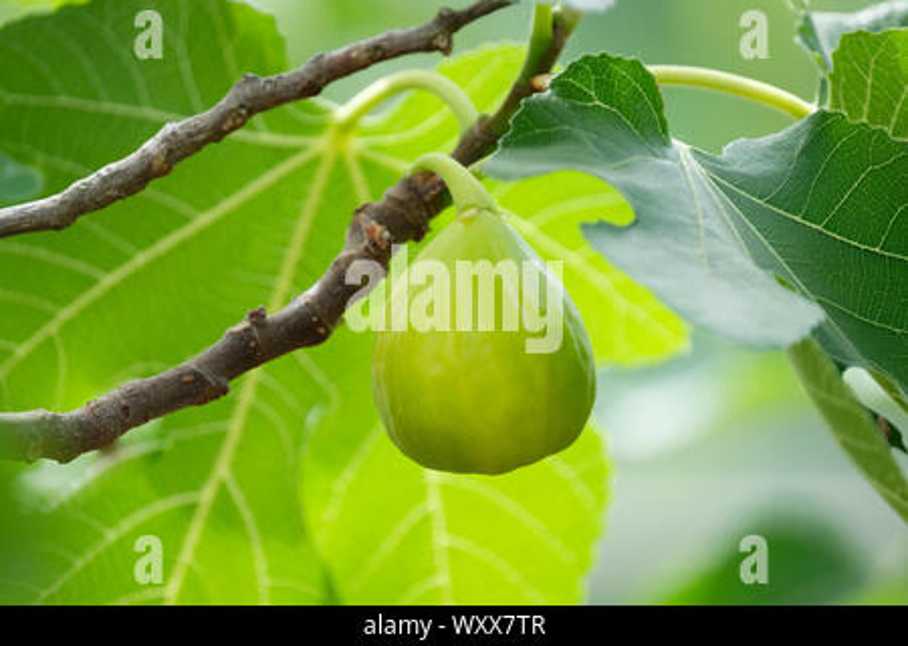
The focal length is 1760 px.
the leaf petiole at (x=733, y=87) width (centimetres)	0.4
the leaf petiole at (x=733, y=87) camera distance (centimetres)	39.7
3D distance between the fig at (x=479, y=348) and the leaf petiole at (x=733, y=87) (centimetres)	11.4
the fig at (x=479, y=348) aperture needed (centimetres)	4.0
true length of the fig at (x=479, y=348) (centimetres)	5.6
